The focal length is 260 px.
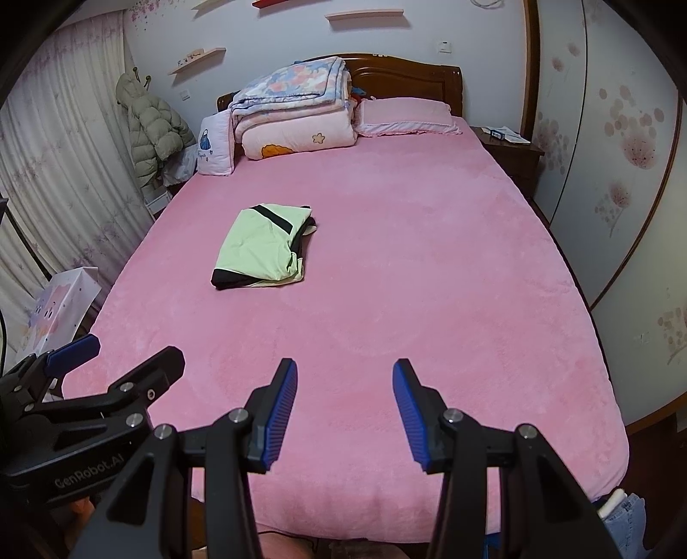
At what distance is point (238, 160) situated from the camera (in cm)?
134.1

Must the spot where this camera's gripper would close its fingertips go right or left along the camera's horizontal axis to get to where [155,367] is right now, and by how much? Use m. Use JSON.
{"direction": "left", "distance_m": 0.091}

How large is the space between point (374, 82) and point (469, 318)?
166.3 cm

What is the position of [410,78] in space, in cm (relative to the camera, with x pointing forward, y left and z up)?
(125.7, -42.9, 144.9)

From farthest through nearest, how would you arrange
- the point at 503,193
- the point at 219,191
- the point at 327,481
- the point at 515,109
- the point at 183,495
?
the point at 515,109, the point at 219,191, the point at 503,193, the point at 327,481, the point at 183,495

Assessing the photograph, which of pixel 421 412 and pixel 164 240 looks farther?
pixel 164 240

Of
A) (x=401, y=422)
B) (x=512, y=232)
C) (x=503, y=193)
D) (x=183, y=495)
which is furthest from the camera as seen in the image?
(x=503, y=193)

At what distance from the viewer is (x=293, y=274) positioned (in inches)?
26.06

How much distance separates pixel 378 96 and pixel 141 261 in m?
1.704

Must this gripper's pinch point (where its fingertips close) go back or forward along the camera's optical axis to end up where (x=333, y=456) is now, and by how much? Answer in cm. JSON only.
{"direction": "forward", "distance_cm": 26.1}

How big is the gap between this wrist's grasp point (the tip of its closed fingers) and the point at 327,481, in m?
0.358

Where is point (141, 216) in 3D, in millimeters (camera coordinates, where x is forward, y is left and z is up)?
(1600, 1682, 661)

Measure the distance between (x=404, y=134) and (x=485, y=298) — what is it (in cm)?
118.6

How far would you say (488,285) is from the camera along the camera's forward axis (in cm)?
58.2

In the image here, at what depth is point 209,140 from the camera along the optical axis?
113.4cm

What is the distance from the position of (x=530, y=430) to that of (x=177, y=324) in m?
0.788

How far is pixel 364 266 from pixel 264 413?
23.71 inches

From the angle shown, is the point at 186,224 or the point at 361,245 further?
the point at 186,224

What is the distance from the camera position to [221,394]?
0.490 meters

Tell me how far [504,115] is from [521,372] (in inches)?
78.99

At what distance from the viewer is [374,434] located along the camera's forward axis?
1.339 ft

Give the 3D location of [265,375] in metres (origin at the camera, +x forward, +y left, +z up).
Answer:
(0.509, 0.166, -0.161)

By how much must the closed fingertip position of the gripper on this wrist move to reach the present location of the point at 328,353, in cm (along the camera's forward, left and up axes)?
(39.7, 3.6, -7.8)

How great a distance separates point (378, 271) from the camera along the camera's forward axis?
654 mm

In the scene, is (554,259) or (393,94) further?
(393,94)

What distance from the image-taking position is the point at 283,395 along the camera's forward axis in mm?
100

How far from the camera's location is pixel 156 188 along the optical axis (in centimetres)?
167.8
